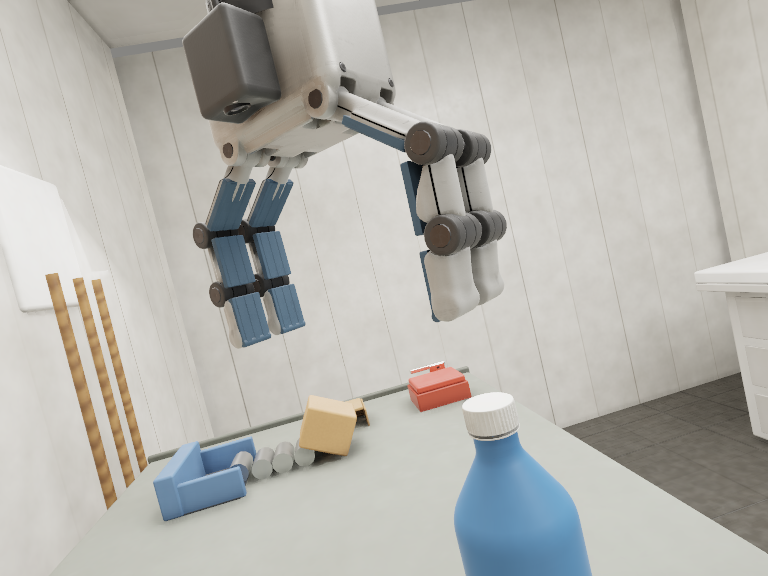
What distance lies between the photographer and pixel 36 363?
3.752ft

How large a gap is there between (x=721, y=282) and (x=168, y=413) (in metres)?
2.57

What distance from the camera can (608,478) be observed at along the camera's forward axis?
664 mm

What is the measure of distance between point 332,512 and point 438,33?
8.969ft

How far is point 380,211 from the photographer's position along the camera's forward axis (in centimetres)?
264.4

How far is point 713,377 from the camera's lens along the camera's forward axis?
3.01 m

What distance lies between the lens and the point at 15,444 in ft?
3.30

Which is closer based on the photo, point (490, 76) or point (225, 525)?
point (225, 525)

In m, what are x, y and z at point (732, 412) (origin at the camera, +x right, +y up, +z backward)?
(1.977, -0.706, -2.539)

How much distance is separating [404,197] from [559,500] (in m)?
2.43

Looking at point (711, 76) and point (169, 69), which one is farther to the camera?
point (711, 76)

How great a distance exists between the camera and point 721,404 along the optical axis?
2660 mm

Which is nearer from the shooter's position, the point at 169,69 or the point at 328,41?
the point at 328,41

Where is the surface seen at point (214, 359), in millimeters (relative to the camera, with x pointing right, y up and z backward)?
(-954, -402, -2518)

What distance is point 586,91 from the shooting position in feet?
9.28

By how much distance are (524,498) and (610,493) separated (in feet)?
1.27

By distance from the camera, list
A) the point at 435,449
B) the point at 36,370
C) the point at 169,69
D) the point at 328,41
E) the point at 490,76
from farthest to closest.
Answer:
the point at 490,76, the point at 169,69, the point at 36,370, the point at 435,449, the point at 328,41

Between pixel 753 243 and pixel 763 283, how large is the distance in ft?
3.54

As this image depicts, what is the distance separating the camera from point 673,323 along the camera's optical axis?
295.4cm

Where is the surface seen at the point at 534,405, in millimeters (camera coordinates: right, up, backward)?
(947, -739, -2816)

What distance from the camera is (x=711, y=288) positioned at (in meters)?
2.16

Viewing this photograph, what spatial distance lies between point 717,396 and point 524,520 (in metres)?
3.18

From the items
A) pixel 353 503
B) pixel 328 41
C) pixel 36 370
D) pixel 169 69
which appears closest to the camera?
pixel 328 41
